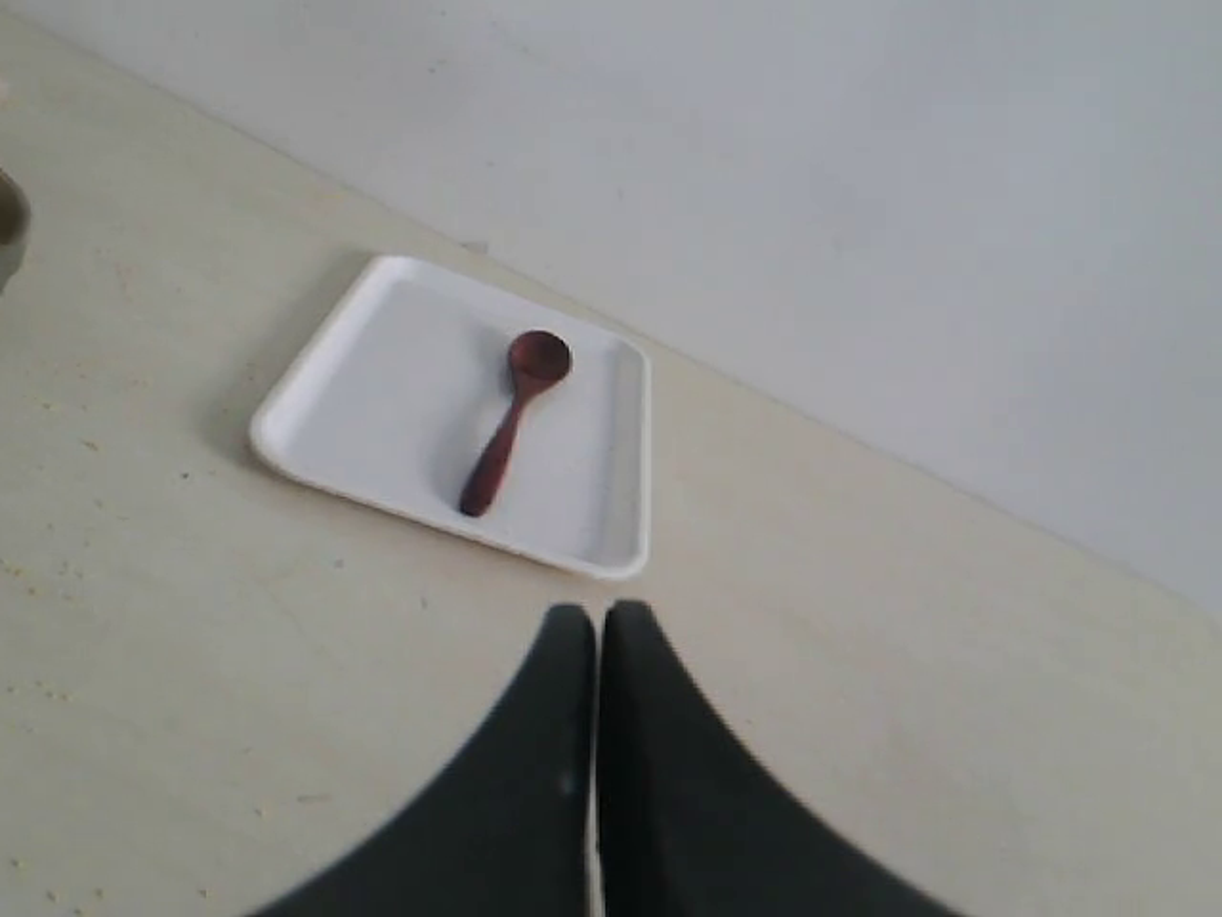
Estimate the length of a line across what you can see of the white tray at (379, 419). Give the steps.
True span ≈ 19.5 cm
Edges: (302, 352), (648, 467)
Apparent span = √((648 − 302)² + (467 − 352)²) = 365 px
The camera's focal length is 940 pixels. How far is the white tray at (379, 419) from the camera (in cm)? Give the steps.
Distance = focal length × true span / apparent span = 940 × 19.5 / 365 = 50.2 cm
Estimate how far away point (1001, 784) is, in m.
0.439
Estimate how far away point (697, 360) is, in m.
0.694
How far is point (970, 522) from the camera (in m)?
0.656
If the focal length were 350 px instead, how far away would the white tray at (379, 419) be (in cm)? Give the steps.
Distance = focal length × true span / apparent span = 350 × 19.5 / 365 = 18.7 cm
